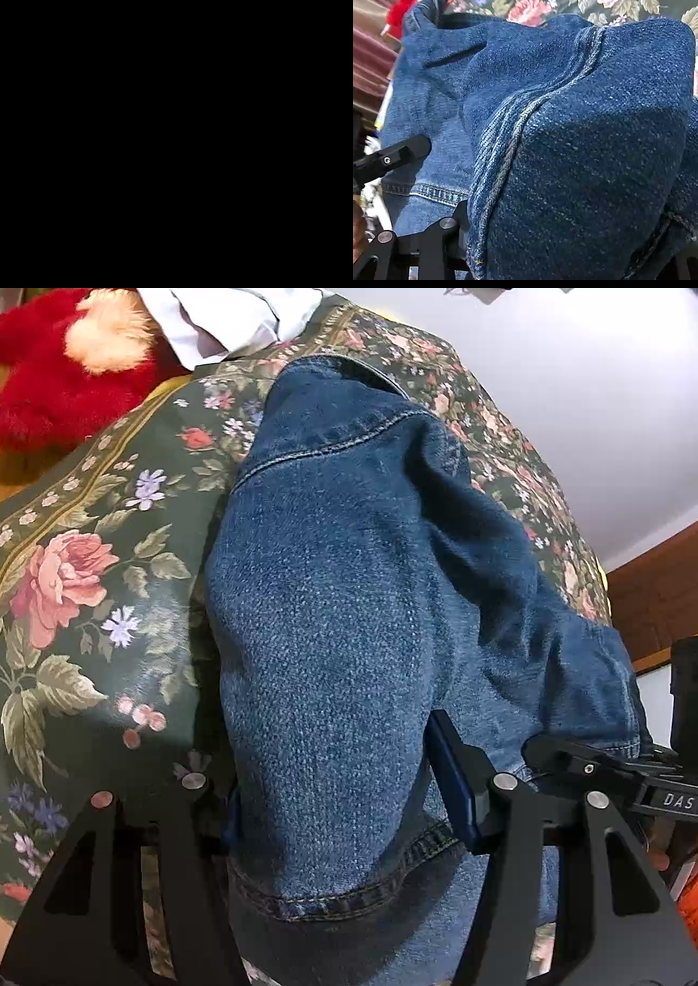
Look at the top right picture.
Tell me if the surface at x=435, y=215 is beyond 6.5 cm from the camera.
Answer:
yes
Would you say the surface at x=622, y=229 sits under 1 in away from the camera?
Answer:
no
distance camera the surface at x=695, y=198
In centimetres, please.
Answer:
5.3 cm or so.
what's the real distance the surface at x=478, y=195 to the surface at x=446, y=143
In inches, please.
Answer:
About 3.9 in.
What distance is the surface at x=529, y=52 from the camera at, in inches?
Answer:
3.7 in, roughly.
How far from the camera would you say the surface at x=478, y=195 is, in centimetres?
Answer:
Looks like 6.3 cm.
